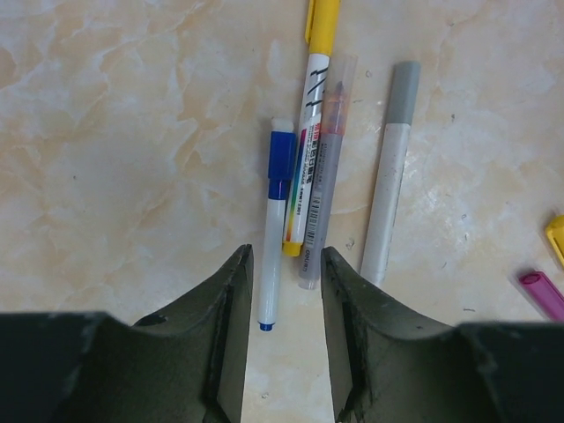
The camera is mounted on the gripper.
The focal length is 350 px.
gripper lateral delta to the grey cap at column 404, row 92 (cm): 5.6 right
end effector lateral offset to the blue cap at column 280, row 159 (cm): 0.4 left
the yellow cap at column 322, row 18 L/R: right
